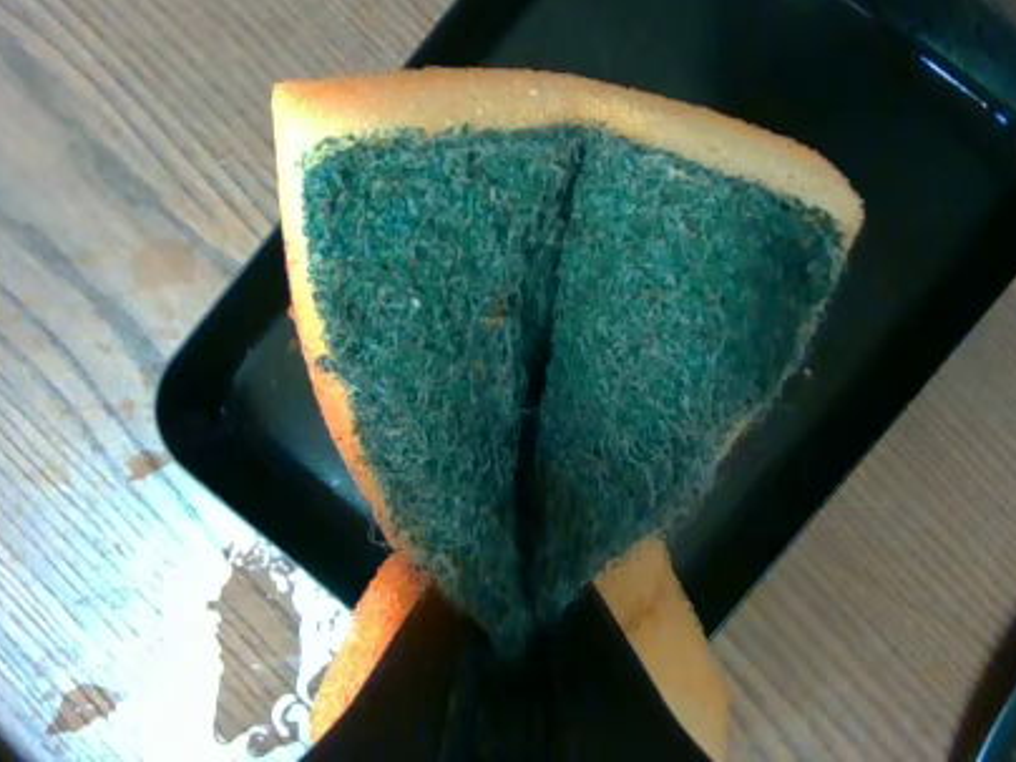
Looking at this photo, is the rectangular tray or the folded green-and-orange sponge farther from where the picture was taken?
Farther: the rectangular tray
Calculate the distance from the rectangular tray @ [909, 134] to the folded green-and-orange sponge @ [557, 335]. Give it in cm.
I get 25.4 centimeters.
What width must the gripper clear to close on the folded green-and-orange sponge in cm?
roughly 4.8 centimeters
